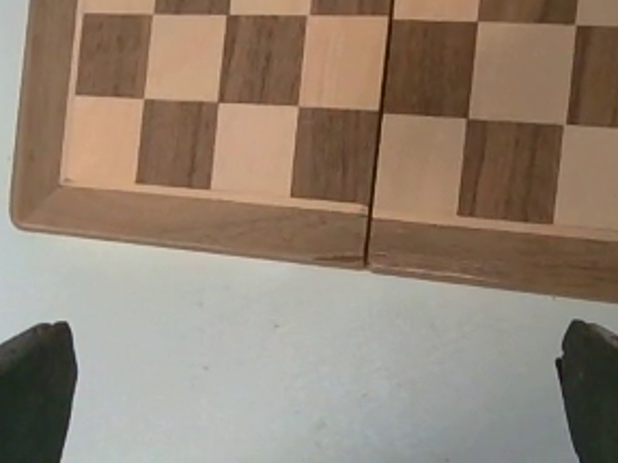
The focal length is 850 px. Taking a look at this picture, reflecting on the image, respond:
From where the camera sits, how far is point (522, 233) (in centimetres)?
25.5

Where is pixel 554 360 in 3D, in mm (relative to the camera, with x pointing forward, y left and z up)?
(275, -81, -43)

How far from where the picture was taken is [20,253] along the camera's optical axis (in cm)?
34.8

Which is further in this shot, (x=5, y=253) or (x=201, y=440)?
(x=5, y=253)

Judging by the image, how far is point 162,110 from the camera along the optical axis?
0.980 ft

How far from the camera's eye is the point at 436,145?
0.869 feet

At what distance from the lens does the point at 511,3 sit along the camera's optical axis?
0.848ft

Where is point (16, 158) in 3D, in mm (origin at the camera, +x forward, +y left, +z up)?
(320, 111, 28)

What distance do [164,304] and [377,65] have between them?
0.124m

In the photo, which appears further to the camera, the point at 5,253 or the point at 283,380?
the point at 5,253

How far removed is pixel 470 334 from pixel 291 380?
2.65 inches

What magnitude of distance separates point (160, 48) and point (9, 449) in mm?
204

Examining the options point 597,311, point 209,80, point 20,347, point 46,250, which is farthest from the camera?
point 46,250

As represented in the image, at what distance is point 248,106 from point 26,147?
0.302 ft

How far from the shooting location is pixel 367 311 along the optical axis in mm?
297

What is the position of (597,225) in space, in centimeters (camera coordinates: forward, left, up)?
(24.8, -8.6, 0.2)

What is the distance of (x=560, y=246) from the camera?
0.252 metres

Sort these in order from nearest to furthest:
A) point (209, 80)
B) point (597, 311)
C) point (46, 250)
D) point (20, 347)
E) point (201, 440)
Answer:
point (20, 347) < point (597, 311) < point (209, 80) < point (201, 440) < point (46, 250)

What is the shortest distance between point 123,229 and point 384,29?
0.115 m

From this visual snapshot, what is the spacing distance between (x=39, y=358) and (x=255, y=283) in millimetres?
181

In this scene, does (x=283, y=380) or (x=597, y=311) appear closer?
(x=597, y=311)

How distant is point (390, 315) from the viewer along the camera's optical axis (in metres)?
0.294

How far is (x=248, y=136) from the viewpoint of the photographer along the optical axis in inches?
11.28
